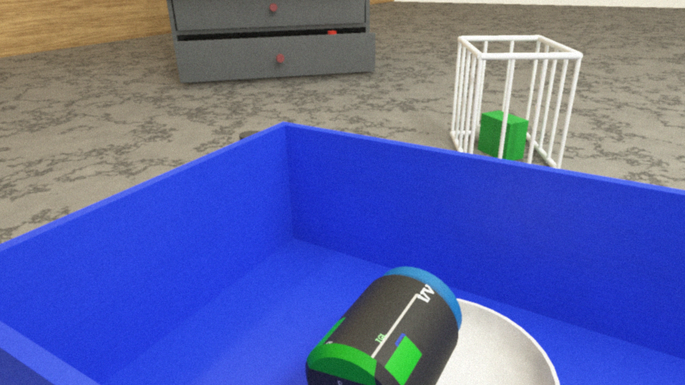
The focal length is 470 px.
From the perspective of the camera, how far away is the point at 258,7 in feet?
5.38

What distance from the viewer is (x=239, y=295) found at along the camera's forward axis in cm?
56.0

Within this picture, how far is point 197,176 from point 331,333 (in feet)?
0.82

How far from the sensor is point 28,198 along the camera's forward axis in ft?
2.69

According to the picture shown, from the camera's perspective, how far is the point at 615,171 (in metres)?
0.87

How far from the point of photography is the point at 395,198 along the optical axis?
0.56 m

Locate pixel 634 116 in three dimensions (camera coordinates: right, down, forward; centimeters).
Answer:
(73.0, -19.1, 118.1)

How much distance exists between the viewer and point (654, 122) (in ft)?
3.71

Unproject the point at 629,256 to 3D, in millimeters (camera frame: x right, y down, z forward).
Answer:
(271, 60, 446)

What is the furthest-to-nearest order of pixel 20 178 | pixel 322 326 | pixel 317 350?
pixel 20 178, pixel 322 326, pixel 317 350

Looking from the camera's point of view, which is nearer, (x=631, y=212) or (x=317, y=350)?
(x=317, y=350)

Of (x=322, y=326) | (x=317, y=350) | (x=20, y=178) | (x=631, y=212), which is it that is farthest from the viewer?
(x=20, y=178)

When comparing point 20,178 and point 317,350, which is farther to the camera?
point 20,178

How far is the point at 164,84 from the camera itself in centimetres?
161.0

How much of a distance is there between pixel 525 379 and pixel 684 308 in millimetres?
171

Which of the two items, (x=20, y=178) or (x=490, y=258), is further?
(x=20, y=178)

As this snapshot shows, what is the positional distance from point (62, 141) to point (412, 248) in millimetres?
911

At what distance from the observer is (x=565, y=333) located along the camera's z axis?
0.49m

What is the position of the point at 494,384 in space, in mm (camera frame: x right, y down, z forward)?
(136, 172, 423)

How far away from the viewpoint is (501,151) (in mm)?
853

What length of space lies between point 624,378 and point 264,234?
1.377 feet

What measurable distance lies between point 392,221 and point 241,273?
7.79 inches

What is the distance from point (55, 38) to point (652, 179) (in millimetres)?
2598
